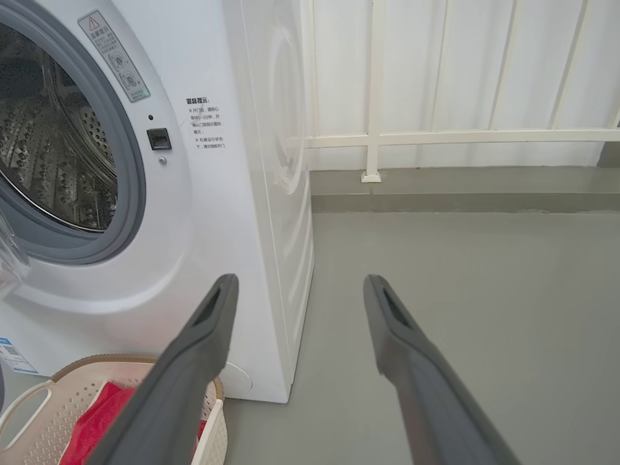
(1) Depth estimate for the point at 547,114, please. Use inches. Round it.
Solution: 46 in
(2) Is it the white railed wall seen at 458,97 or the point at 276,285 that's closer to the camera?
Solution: the point at 276,285
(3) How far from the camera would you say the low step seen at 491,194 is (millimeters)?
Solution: 1163 mm
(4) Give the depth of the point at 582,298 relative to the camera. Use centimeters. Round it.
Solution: 78 cm
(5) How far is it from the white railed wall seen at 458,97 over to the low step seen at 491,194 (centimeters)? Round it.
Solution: 37 cm
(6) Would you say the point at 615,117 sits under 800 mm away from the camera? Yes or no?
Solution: no
